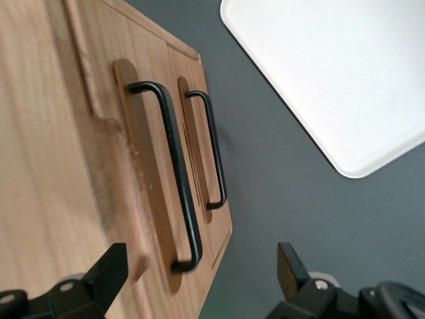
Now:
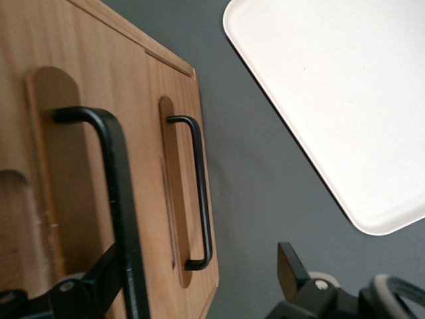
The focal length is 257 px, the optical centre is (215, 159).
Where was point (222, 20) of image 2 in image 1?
[219, 9]
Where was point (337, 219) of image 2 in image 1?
[325, 169]
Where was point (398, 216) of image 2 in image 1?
[373, 162]
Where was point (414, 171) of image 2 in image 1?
[384, 124]
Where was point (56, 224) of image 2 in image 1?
[137, 152]
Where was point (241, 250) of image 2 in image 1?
[249, 202]
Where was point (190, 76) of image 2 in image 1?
[197, 60]
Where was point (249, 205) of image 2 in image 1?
[252, 163]
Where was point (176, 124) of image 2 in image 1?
[191, 98]
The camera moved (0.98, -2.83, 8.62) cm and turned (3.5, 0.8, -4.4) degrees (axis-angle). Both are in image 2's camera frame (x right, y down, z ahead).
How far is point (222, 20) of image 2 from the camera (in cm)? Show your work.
In image 1: (219, 9)
Lens distortion: small
With the camera's turn undone = (219, 9) rotated by (-3.5, -0.8, 4.4) degrees = (226, 30)
Shift in y = 30 - 20 = 10 px
Pixels from centre = 30 - 159 = -129 px
Depth = (focal length * move down - pixels from centre * move ahead) / shift = (257 * (-2.83) - (-129) * 8.62) / 10 = (-727.31 - (-1111.98)) / 10 = 384.67 / 10 = 38.5 cm
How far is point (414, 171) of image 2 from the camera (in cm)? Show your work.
In image 1: (384, 124)
Lens distortion: small
With the camera's turn undone = (384, 124) rotated by (-3.5, -0.8, 4.4) degrees = (380, 153)
Shift in x = 380 - 414 = -34 px
Pixels from centre = 380 - 215 = 165 px
Depth = (focal length * move right - pixels from centre * move ahead) / shift = (257 * 0.98 - 165 * 8.62) / (-34) = (251.86 - 1422.3) / (-34) = -1170.44 / (-34) = 34.4 cm
